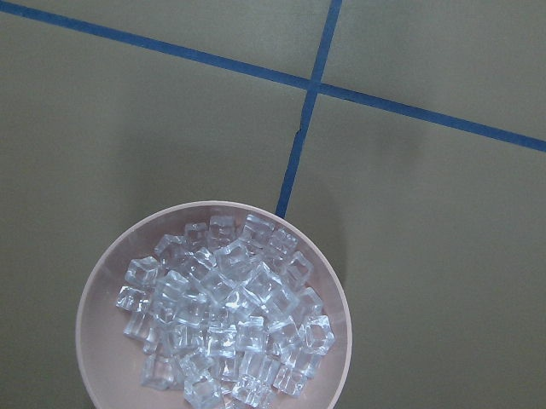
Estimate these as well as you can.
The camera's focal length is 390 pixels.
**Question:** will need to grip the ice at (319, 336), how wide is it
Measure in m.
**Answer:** roughly 0.023 m

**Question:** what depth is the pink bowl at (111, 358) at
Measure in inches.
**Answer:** roughly 12.6 in

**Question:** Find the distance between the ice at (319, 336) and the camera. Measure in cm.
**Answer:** roughly 32.8 cm

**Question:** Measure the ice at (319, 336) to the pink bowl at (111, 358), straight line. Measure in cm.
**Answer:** roughly 17.1 cm

